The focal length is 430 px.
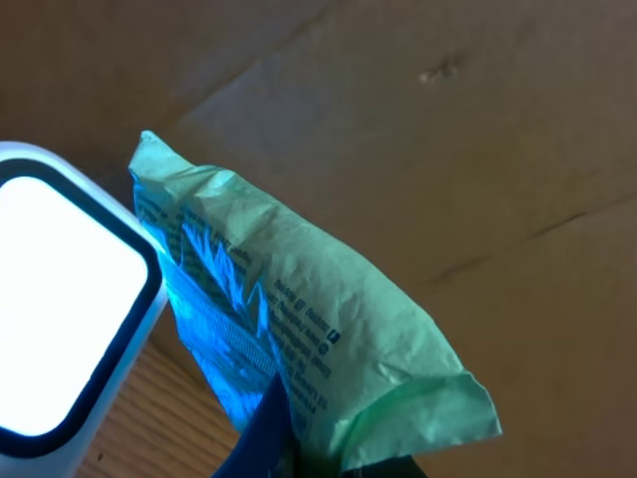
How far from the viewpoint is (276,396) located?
7.8cm

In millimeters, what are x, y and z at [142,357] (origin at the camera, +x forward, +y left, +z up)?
(255, 103, -70)

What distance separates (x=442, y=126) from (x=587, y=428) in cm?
23.1

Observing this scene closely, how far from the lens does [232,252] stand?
90 mm

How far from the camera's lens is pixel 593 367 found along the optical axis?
0.823 feet

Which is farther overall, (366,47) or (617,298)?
(617,298)

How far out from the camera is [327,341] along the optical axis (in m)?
0.07

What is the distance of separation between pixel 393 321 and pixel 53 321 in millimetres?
122

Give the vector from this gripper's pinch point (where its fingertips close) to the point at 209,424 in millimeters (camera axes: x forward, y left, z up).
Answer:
(179, 71, -83)

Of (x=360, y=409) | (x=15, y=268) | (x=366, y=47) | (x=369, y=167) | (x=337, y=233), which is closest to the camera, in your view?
(x=360, y=409)

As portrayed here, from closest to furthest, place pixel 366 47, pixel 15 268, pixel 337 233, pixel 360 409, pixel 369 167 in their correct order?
pixel 360 409, pixel 15 268, pixel 366 47, pixel 369 167, pixel 337 233

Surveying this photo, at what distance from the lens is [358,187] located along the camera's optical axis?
211 mm

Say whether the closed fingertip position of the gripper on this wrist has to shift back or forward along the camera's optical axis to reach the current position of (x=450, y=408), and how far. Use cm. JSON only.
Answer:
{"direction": "back", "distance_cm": 2.6}

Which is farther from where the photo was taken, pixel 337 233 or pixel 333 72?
pixel 337 233

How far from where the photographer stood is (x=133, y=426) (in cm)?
23.1

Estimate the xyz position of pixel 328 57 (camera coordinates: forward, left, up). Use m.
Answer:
(0.182, -0.004, 0.077)

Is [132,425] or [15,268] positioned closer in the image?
[15,268]

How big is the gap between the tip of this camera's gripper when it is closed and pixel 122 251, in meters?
0.11

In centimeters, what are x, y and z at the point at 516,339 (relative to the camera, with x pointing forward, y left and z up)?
(24.7, -11.6, -5.8)

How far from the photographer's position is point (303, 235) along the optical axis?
0.293ft

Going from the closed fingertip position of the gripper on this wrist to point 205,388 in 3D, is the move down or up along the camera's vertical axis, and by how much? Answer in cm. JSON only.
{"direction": "down", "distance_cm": 6.3}

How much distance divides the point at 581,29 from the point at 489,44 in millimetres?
35

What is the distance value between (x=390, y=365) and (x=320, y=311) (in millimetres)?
16

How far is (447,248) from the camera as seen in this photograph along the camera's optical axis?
222 millimetres

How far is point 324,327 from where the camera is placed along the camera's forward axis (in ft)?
0.25

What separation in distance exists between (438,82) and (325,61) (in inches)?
1.92

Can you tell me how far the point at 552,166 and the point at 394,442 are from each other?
17.2 cm
